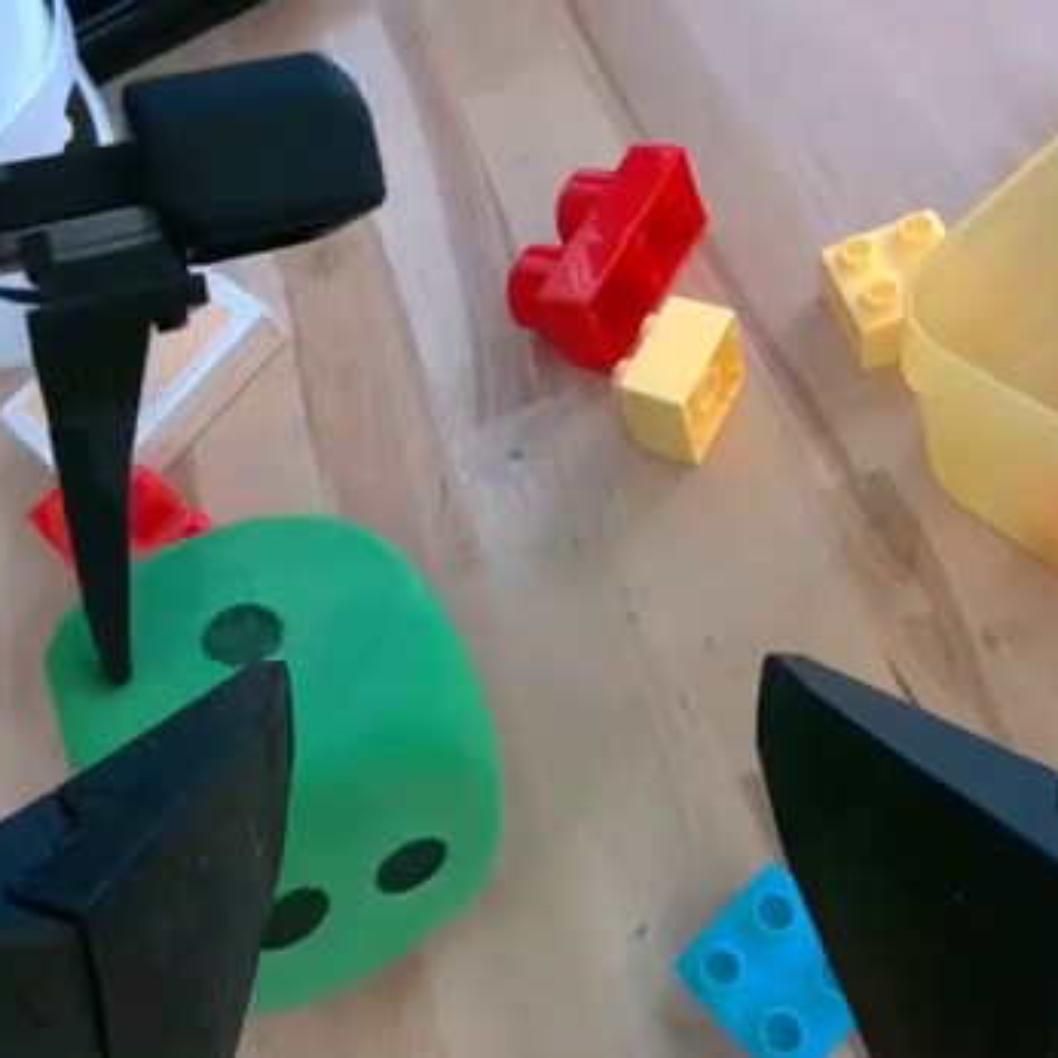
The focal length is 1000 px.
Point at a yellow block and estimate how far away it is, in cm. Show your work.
Position in the image: (683, 377)
Opposite edges: (642, 447), (721, 309)
Span in pixels = sqrt((721 - 642)**2 + (447 - 309)**2) = 159 px
Actual span ~ 4.3 cm
Depth = focal length * actual span / span in pixels = 1000 * 4.3 / 159 = 27.0 cm
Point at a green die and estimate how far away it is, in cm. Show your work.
Position in the image: (288, 585)
Opposite edges: (153, 553), (441, 922)
Span in pixels = sqrt((441 - 153)**2 + (922 - 553)**2) = 468 px
Actual span ~ 10.5 cm
Depth = focal length * actual span / span in pixels = 1000 * 10.5 / 468 = 22.4 cm
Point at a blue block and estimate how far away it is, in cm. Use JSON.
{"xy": [756, 976], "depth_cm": 20.3}
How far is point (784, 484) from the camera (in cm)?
27.2
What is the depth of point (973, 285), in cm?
22.5
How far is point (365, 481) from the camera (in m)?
0.32
